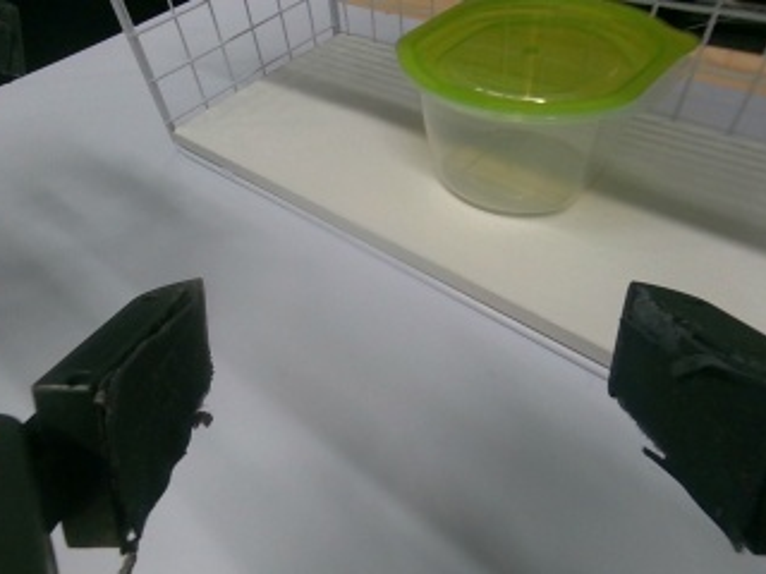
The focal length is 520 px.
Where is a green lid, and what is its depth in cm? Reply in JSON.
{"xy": [539, 58], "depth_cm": 22.6}
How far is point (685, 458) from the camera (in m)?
0.08
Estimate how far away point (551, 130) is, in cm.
19.1
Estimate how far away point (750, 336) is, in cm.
7.2
